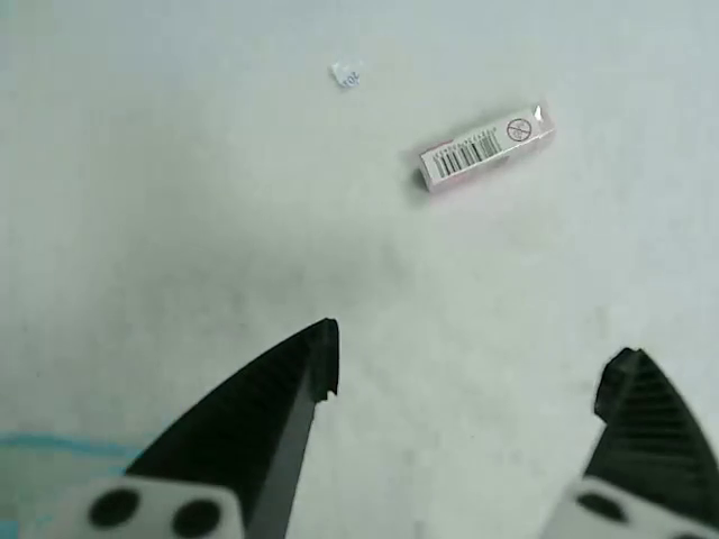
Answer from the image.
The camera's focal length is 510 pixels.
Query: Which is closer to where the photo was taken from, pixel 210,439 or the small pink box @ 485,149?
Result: Going with pixel 210,439.
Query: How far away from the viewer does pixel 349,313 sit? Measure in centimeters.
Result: 23.5 centimeters.
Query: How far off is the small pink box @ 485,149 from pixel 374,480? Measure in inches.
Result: Close to 6.2 inches.
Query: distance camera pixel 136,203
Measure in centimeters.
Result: That's 25.6 centimeters.
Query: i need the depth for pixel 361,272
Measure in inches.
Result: That's 9.3 inches.
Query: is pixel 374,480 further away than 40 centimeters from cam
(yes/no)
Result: No
